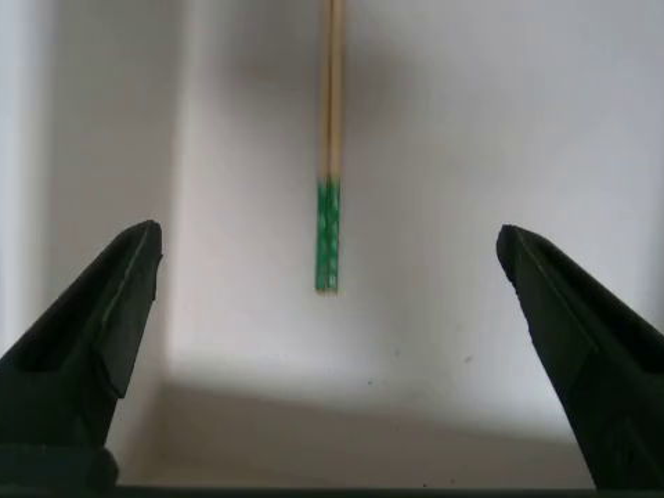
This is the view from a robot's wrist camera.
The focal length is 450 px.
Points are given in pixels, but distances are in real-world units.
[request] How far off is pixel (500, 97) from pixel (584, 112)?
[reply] About 5.5 cm.
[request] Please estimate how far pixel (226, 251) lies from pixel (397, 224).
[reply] About 12.1 cm.
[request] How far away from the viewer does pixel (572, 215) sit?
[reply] About 31.1 cm.
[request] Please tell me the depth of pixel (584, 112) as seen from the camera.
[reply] About 30.7 cm.
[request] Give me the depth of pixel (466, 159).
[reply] About 31.2 cm.
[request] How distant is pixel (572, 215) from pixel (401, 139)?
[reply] About 12.4 cm.
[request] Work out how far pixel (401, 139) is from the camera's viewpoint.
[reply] About 31.2 cm.
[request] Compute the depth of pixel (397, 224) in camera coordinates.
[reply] About 31.5 cm.
